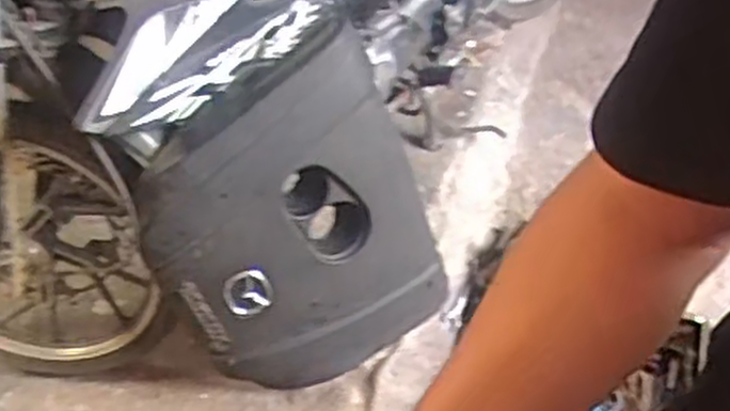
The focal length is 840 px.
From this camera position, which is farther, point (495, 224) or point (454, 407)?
point (495, 224)

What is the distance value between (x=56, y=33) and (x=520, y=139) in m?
1.120

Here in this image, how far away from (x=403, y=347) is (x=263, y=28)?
0.607 m

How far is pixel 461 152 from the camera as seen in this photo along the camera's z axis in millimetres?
1799

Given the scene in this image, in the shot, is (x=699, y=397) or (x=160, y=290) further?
(x=160, y=290)

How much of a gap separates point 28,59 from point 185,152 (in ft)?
0.777

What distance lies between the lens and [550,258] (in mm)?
443

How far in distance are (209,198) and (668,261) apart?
2.723 ft

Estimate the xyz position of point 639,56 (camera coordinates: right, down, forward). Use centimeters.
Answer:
(12.3, -6.7, 38.1)

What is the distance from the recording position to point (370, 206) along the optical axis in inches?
53.67

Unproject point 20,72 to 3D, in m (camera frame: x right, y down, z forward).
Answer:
(-0.436, -0.169, 1.044)

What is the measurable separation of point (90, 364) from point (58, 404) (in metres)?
0.083

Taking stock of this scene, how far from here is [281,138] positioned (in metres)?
1.189

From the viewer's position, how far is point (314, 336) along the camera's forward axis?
4.431 ft

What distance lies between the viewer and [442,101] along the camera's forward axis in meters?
1.846

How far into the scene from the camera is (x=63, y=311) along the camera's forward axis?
150.8 centimetres

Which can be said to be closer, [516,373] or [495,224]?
[516,373]

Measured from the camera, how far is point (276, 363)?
4.389 ft

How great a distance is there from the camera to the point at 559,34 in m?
2.145

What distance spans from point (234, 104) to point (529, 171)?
0.805 meters

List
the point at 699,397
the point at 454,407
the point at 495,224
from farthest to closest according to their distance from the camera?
the point at 495,224 → the point at 699,397 → the point at 454,407

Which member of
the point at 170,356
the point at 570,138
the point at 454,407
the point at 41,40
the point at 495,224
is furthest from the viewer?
the point at 570,138

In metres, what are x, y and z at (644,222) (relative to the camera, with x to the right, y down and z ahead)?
(0.145, 0.009, 0.442)
